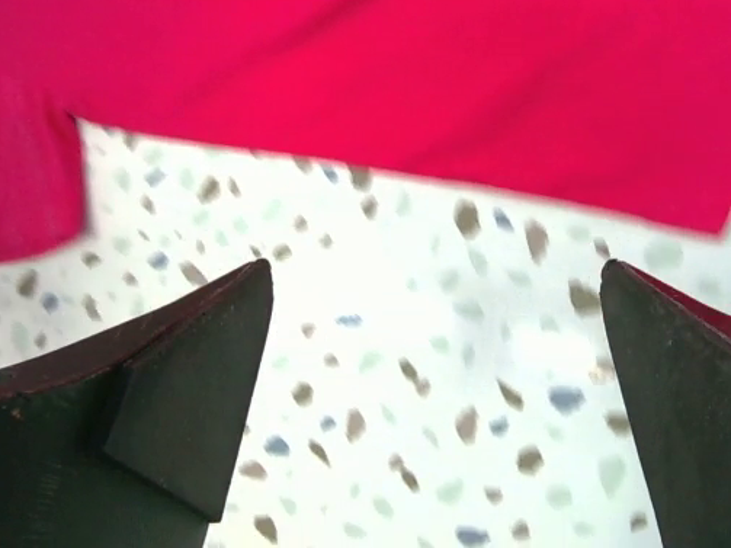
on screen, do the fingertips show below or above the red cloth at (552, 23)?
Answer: Below
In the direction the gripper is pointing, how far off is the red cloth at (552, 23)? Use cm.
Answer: 19.0 cm
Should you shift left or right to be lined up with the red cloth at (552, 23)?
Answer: Right
